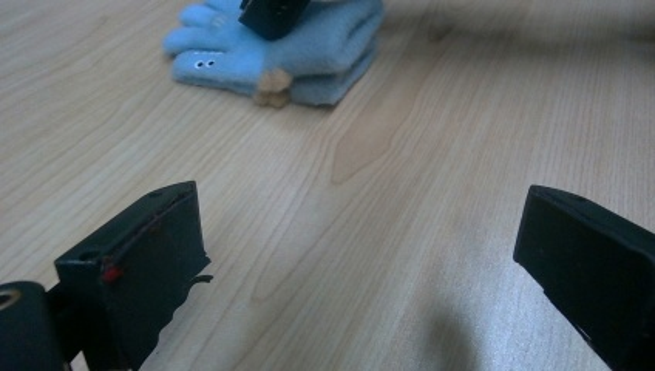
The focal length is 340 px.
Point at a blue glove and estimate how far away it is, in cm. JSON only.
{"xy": [303, 67], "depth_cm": 16.4}
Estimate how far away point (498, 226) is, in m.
0.134
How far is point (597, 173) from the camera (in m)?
0.148
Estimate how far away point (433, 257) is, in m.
0.127
